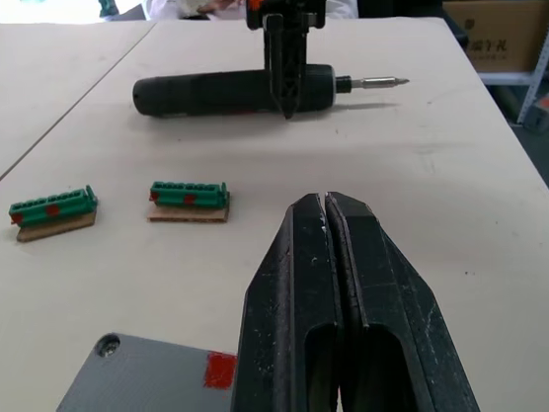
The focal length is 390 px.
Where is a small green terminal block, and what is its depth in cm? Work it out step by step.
Location: (80, 202)
Edge pixels: (50, 195), (56, 219)
Size in the image = √((56 − 50)² + (219 − 195)²) = 25 px
True size ≈ 1.5 cm
Depth = focal length × true size ÷ size in the image = 390 × 1.5 ÷ 25 = 23.4 cm
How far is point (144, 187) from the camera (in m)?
0.27
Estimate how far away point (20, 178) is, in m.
0.28
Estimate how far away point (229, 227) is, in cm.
23.6
